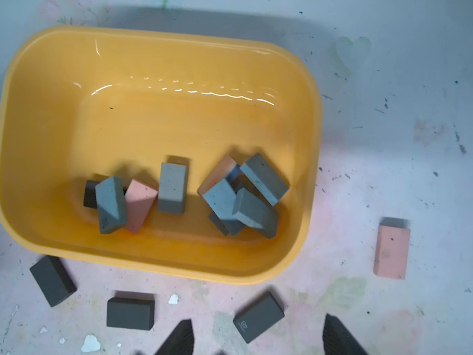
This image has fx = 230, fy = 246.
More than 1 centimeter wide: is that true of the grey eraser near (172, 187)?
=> yes
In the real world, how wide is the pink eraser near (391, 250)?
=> Best guess: 2.9 centimeters.
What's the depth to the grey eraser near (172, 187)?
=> Approximately 22.3 centimeters.
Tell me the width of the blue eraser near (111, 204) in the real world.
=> Around 2.6 centimeters, I'd say.
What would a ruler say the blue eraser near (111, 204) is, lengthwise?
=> About 4.6 centimeters, I think.
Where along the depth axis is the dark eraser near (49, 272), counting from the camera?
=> Close to 23.4 centimeters.
